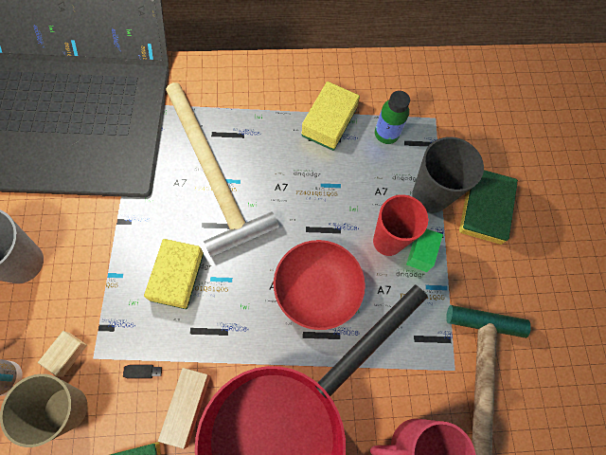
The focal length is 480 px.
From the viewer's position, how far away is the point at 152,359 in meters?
0.658

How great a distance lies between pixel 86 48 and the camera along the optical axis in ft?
2.600

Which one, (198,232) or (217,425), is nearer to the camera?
(217,425)

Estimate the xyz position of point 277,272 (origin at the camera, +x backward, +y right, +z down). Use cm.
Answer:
(-67.3, -3.5, 6.3)

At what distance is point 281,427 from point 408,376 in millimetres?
186

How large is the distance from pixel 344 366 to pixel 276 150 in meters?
0.368

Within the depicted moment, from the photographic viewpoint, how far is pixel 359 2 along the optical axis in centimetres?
180.2

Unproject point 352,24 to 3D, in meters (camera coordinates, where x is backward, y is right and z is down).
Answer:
(-1.765, 0.183, -0.747)

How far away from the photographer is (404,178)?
2.520 ft

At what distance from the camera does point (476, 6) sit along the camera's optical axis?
71.56 inches

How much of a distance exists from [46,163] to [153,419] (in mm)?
417

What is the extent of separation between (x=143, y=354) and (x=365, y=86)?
555 mm

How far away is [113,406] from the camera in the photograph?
63.6 centimetres

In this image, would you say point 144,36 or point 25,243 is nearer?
point 25,243

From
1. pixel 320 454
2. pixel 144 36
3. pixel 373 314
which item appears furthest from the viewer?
pixel 144 36

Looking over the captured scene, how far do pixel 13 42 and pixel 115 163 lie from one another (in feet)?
0.911

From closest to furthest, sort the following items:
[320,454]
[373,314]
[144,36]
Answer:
[320,454], [373,314], [144,36]

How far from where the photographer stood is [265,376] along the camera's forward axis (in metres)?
0.653

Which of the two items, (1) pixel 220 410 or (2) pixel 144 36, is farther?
(2) pixel 144 36

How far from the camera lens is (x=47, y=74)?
794mm

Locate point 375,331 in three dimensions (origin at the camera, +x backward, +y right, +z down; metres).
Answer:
(-0.574, 0.087, 0.124)

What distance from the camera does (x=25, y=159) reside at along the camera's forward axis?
0.740 metres

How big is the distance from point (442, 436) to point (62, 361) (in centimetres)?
50.6
